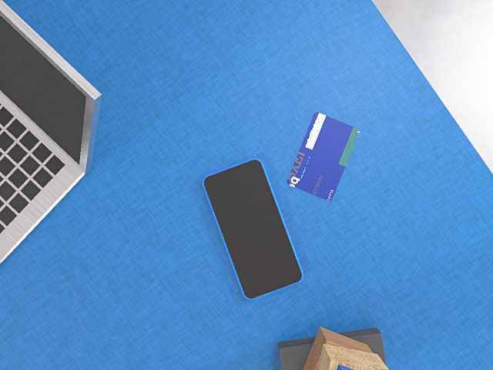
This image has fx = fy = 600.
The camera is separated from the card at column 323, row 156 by 66 cm.
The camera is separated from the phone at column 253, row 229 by 65 cm.
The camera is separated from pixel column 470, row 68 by 143 cm.
